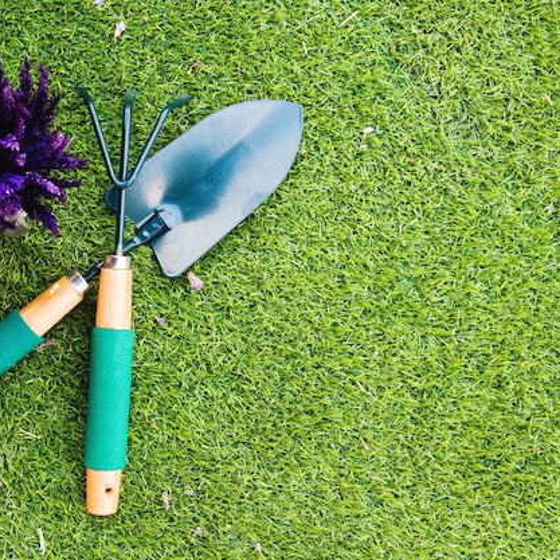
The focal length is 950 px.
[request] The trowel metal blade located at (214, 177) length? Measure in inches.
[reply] Maybe 4.8 in.
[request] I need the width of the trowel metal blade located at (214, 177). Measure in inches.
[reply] It measures about 2.5 in.
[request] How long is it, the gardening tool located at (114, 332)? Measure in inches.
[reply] Probably 9.5 in.
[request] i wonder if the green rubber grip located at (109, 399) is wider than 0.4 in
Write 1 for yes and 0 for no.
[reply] 1
